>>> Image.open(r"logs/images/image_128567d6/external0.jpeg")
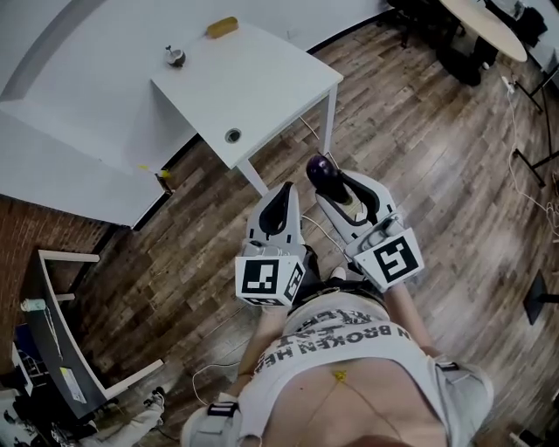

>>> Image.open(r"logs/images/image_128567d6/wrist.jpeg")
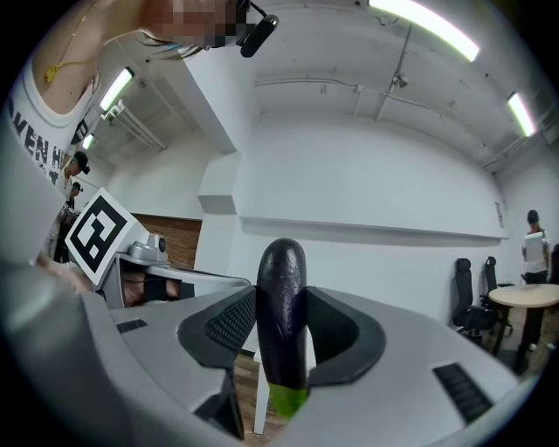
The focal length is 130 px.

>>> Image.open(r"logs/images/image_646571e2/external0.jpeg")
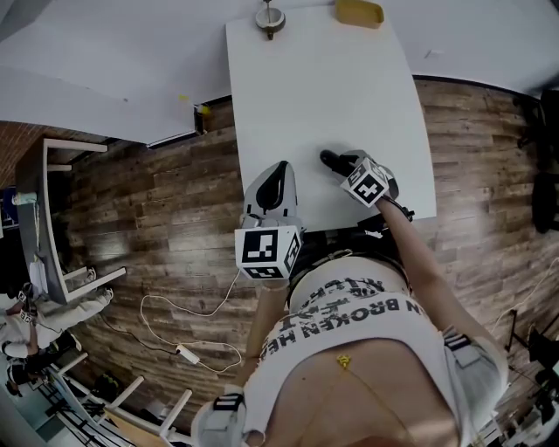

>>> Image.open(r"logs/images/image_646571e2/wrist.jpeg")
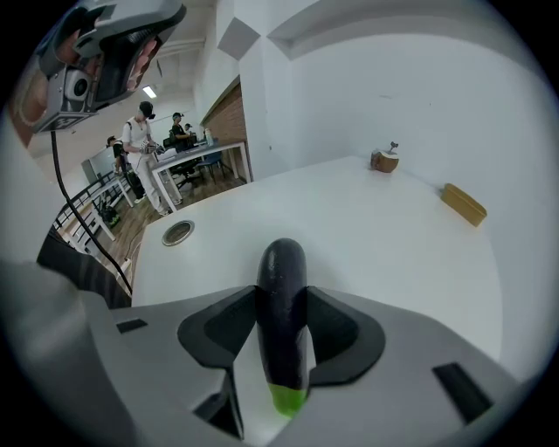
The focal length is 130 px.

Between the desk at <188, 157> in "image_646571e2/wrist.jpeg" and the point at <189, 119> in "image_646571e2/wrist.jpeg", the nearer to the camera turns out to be the desk at <188, 157> in "image_646571e2/wrist.jpeg".
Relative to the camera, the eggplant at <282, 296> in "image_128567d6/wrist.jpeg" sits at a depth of 0.09 metres.
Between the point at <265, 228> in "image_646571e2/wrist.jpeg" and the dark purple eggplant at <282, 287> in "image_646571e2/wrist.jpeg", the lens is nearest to the dark purple eggplant at <282, 287> in "image_646571e2/wrist.jpeg".
